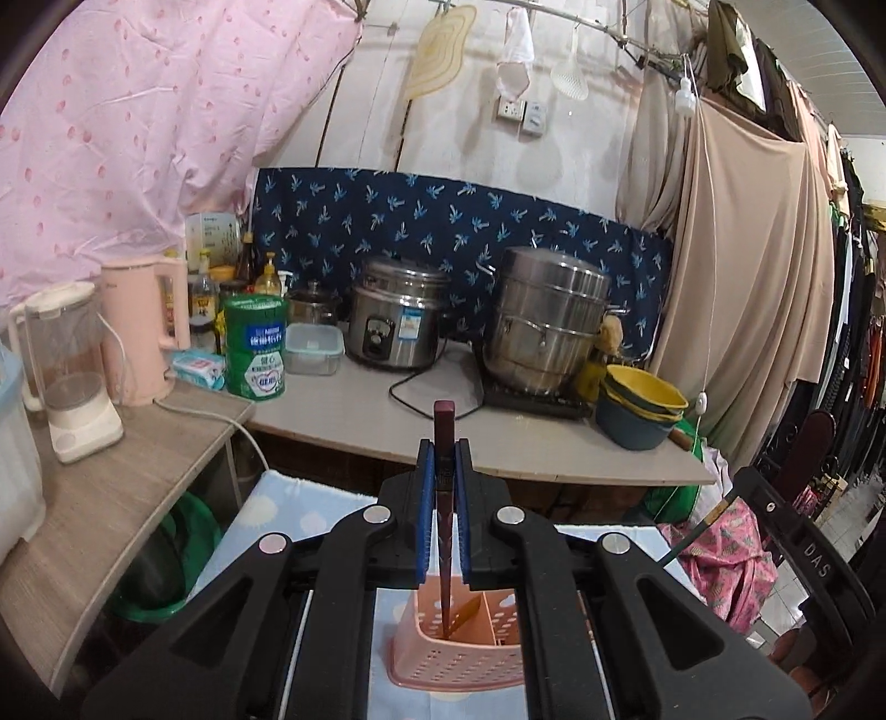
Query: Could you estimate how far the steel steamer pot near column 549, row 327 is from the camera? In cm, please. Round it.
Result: around 70 centimetres
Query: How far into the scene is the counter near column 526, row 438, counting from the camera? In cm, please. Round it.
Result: around 68 centimetres
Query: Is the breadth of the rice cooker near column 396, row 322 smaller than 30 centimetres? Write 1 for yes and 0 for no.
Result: 1
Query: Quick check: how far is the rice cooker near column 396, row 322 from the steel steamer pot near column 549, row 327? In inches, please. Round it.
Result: around 13 inches
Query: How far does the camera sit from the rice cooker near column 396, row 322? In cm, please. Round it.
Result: around 78 centimetres
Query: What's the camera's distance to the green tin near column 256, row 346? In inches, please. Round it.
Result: around 21 inches
